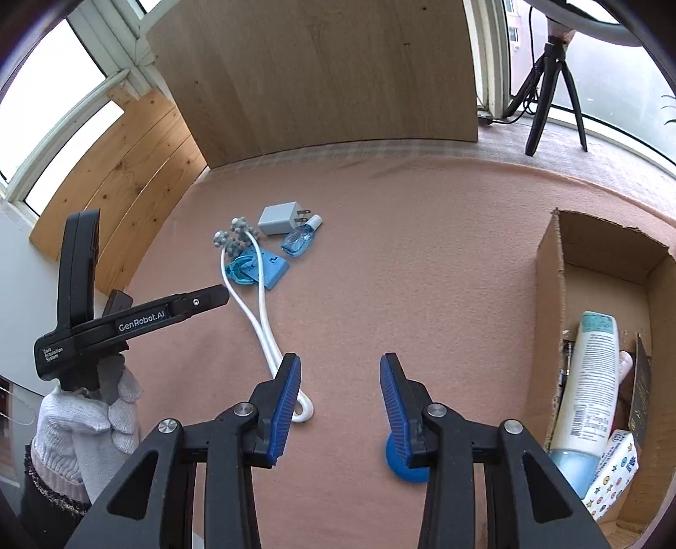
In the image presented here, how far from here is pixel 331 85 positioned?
297mm

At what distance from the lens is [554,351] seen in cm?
11.8

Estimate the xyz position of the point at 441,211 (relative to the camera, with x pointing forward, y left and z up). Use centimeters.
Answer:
(25.5, -11.0, 8.8)

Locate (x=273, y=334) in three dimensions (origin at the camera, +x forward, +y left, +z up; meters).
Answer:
(0.252, 0.065, -0.041)

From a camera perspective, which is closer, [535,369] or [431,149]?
[535,369]

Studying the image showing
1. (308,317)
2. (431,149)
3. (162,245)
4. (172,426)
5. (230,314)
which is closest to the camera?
(172,426)

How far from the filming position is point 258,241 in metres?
0.322

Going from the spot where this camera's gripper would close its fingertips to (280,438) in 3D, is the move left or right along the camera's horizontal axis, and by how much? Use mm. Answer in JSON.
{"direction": "left", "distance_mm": 20}

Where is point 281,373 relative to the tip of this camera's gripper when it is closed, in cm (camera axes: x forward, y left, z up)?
(-2.9, 2.4, 0.4)

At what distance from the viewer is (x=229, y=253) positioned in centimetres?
30.8

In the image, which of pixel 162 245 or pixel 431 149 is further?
pixel 162 245

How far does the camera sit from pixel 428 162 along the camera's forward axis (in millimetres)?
292

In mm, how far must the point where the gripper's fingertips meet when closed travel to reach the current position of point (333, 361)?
95

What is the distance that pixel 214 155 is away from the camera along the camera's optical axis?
472 millimetres

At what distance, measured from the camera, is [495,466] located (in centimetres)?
5.8

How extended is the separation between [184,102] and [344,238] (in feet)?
1.576

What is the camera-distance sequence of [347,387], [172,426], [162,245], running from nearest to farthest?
1. [172,426]
2. [347,387]
3. [162,245]

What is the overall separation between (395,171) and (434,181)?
53 mm

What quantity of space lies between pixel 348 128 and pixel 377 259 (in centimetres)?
24.9

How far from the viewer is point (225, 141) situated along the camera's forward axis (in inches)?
17.13

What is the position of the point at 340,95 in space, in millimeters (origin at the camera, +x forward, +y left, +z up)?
(307, -2, 295)

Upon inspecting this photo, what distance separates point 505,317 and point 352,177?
25.1 centimetres

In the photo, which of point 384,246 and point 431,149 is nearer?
point 384,246

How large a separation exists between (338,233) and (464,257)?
0.449 ft

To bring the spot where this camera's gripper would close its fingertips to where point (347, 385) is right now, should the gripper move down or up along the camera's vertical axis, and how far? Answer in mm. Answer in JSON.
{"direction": "down", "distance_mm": 40}

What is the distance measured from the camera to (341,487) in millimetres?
167

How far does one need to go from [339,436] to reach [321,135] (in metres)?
0.423
